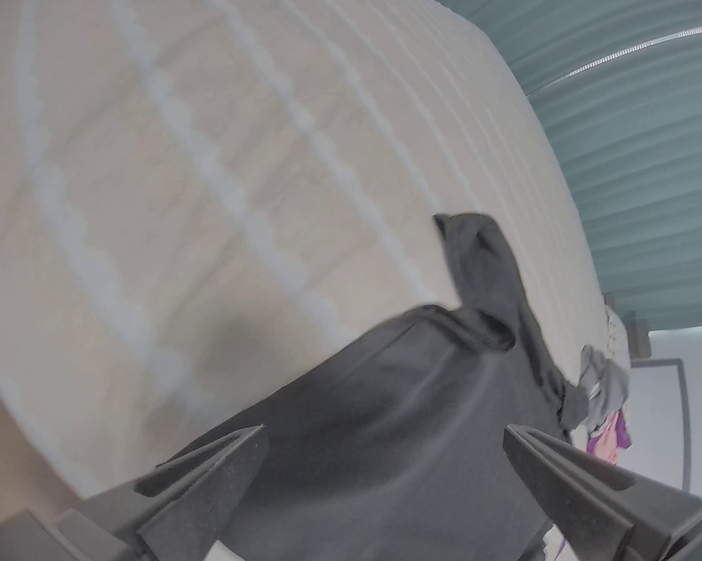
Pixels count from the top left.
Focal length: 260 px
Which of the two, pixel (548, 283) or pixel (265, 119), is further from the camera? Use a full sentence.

Of pixel (548, 283) and pixel (265, 119), the one farther from the camera is pixel (548, 283).

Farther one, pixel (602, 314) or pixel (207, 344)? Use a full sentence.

Between pixel (602, 314) and pixel (207, 344), the object deeper in the scene is pixel (602, 314).

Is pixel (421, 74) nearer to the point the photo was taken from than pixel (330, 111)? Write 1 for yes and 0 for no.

0

